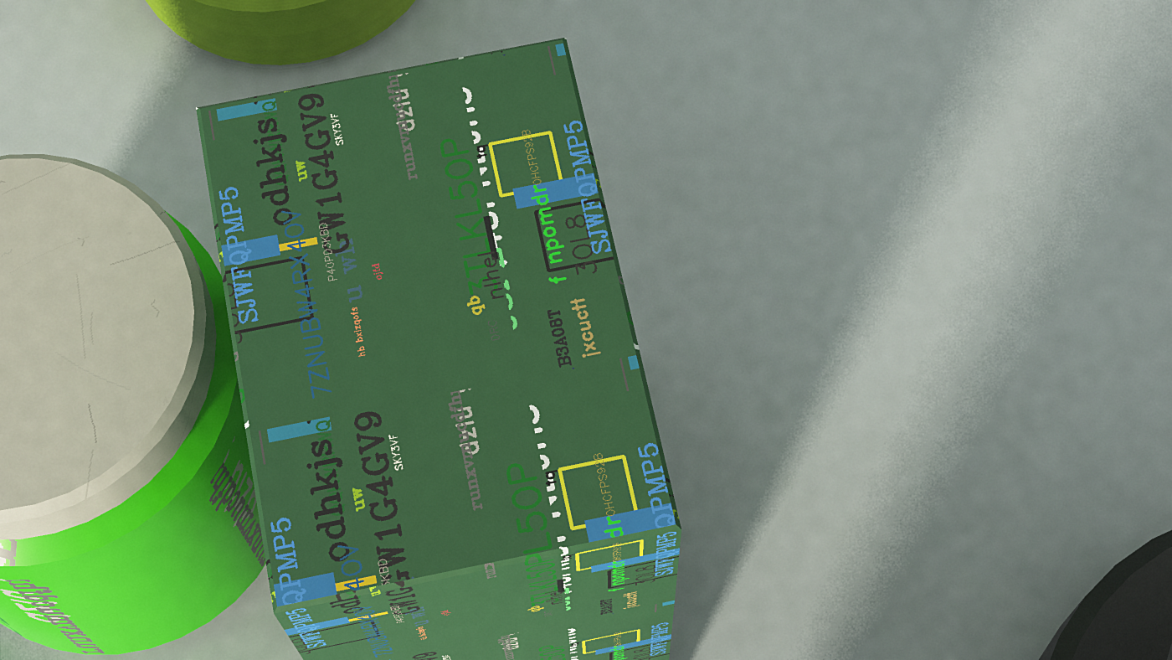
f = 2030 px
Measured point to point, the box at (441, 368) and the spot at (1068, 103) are 25.2 centimeters apart.
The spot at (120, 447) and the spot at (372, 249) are 7.6 centimeters apart.
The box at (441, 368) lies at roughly 34.4 centimeters from the camera.
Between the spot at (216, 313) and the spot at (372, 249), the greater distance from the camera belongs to the spot at (216, 313).
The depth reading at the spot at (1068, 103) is 53.4 centimeters.
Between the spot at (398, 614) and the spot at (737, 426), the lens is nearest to the spot at (398, 614).
